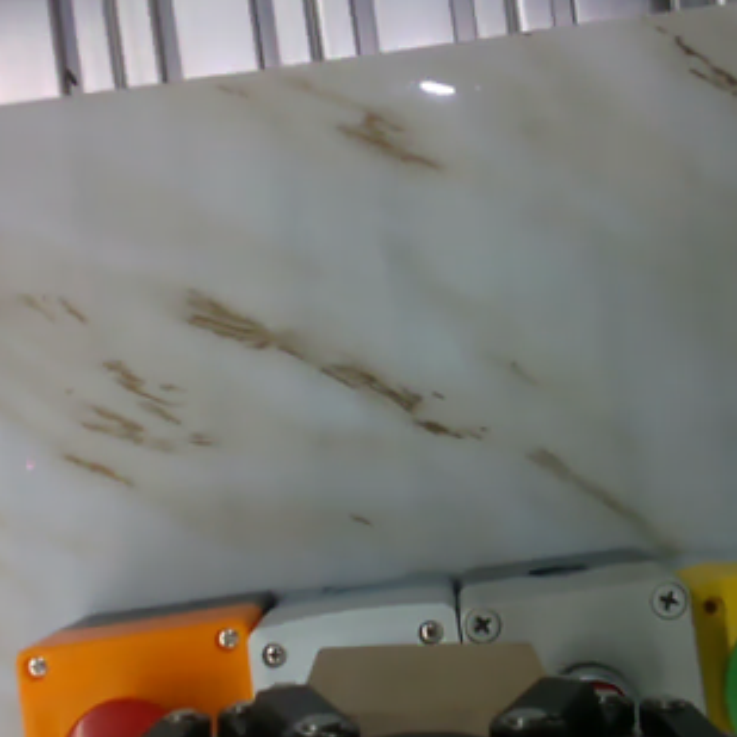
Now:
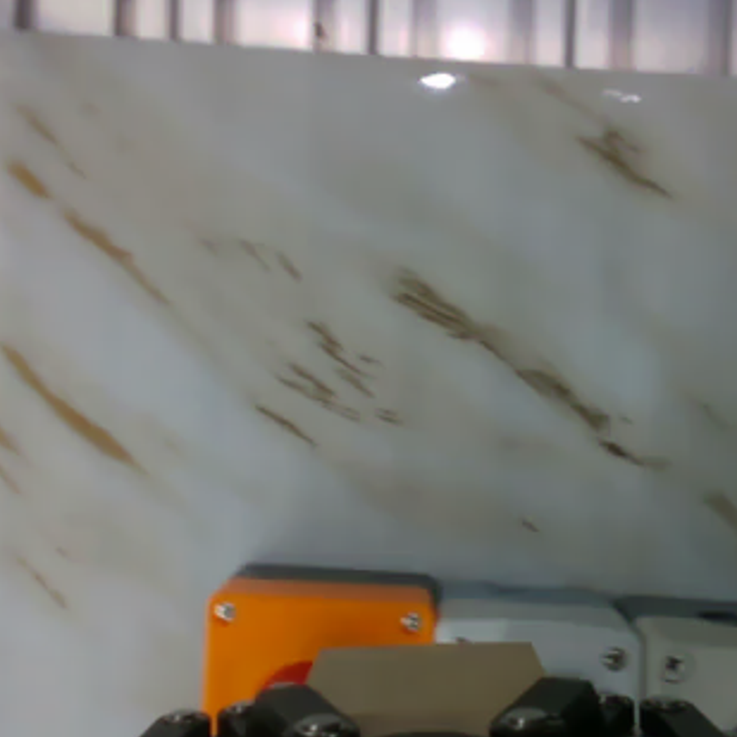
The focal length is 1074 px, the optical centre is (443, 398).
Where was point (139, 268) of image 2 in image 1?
out of view
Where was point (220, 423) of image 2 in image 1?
[35, 481]
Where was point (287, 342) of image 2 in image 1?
[86, 387]
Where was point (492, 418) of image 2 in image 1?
[305, 422]
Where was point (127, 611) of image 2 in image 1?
out of view
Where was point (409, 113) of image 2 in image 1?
[165, 138]
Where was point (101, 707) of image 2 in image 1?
out of view
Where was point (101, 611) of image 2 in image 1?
out of view
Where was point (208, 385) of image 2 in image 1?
[16, 445]
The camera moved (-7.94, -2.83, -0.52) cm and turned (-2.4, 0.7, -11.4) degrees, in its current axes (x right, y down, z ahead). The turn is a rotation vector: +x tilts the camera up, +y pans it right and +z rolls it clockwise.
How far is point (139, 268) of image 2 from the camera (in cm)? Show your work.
Match in image 1: out of view, so can't triangulate
Estimated depth ≈ 43.1 cm
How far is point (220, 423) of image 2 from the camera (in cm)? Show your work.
Match in image 1: (35, 481)
Lens distortion: small
With the camera's turn undone = (35, 481) rotated by (2.4, -0.7, 11.4) degrees = (16, 353)
Parallax in x = 16 - 220 = -204 px
Pixels from centre = 16 - 443 = -427 px
Depth = (focal length × move right - pixels from centre × move ahead) / parallax = (1074 × (-7.94) - (-427) × (-0.52)) / (-204) = (-8527.56 - 222.04) / (-204) = -8749.6 / (-204) = 42.9 cm
